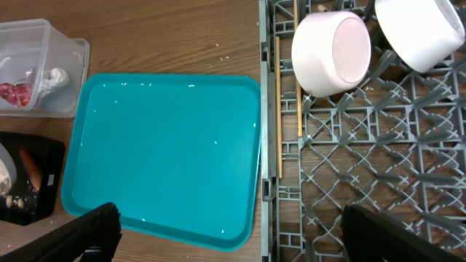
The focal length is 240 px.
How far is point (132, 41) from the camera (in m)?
0.527
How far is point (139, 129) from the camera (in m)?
0.482
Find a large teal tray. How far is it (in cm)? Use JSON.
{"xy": [165, 143], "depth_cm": 46.2}
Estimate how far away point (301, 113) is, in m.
0.375
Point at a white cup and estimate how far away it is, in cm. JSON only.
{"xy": [330, 48], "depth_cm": 28.0}
